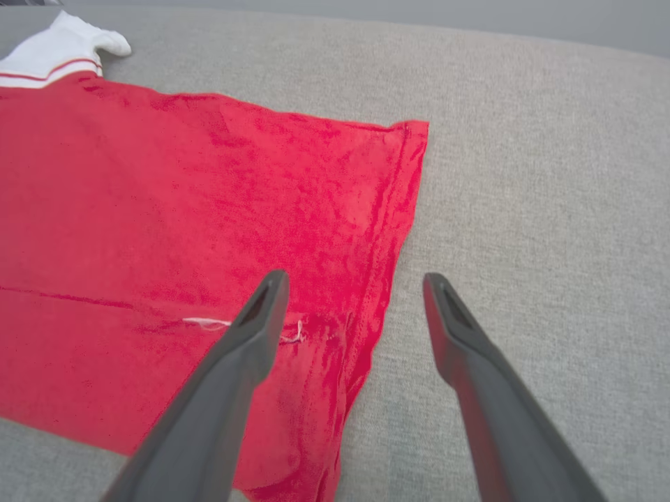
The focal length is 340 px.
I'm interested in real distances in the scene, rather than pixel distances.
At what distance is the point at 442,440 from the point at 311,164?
0.179m

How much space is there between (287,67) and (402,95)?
103mm

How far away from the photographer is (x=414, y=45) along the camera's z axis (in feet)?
1.025

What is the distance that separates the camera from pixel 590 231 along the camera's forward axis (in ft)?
0.684

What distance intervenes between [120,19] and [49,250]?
28.8cm

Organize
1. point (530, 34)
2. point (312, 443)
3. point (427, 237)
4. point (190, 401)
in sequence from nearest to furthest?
point (190, 401), point (312, 443), point (427, 237), point (530, 34)

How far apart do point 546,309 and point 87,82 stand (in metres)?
0.378

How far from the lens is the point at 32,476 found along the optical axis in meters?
0.176

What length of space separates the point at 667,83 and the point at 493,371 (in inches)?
14.61

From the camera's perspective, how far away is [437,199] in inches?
8.72

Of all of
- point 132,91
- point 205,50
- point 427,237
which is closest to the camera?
point 427,237

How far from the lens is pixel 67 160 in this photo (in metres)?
0.252

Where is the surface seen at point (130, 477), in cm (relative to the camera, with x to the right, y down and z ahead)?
(-3.1, 3.5, 5.2)

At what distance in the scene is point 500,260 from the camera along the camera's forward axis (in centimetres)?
20.1

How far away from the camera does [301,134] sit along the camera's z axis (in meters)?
0.246

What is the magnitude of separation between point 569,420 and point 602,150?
0.189m

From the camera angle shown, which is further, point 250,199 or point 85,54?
point 85,54

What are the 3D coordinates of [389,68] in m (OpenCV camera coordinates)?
(0.046, -0.156, 0.290)

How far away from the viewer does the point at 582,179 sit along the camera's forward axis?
226mm

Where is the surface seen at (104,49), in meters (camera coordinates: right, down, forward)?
(-0.208, -0.182, 0.304)

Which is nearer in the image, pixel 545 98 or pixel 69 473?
pixel 69 473

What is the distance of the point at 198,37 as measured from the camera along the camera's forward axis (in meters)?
0.329

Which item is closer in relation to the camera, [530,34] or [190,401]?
[190,401]
